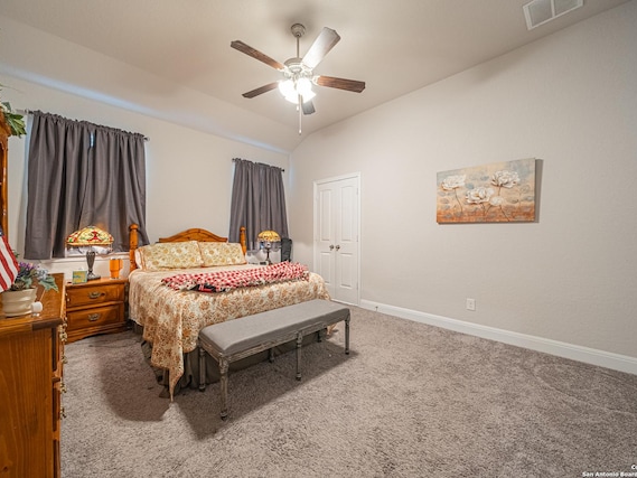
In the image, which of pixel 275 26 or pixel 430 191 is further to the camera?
pixel 430 191

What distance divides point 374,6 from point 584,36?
6.13 ft

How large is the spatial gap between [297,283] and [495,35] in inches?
118

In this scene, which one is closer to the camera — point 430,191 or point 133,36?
point 133,36

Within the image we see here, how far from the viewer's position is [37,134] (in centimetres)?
296

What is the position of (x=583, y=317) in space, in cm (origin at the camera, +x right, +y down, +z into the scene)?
(234, 69, 242)

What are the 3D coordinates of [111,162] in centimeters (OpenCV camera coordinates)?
(-253, -93, 341)

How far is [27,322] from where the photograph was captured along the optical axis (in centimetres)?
105

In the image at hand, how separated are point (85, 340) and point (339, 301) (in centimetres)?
319

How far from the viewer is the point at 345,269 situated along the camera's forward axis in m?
4.44

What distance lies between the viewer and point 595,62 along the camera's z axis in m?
2.35

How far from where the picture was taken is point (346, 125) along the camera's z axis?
4383mm

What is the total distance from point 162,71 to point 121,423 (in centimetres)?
339

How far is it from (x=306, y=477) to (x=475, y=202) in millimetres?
2897

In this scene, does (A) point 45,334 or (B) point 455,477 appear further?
(B) point 455,477

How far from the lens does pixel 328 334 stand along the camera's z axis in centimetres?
298

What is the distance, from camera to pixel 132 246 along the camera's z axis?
3.52 meters

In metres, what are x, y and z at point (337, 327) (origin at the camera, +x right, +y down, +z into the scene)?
(0.23, 1.05, 3.28)

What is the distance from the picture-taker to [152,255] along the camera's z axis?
3.41 metres

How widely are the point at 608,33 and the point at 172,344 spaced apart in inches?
166

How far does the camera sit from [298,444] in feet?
5.01

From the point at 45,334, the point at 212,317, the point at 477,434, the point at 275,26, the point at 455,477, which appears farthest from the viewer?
the point at 275,26

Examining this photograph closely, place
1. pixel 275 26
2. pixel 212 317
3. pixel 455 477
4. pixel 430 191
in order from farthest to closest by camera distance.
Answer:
pixel 430 191 > pixel 275 26 > pixel 212 317 > pixel 455 477
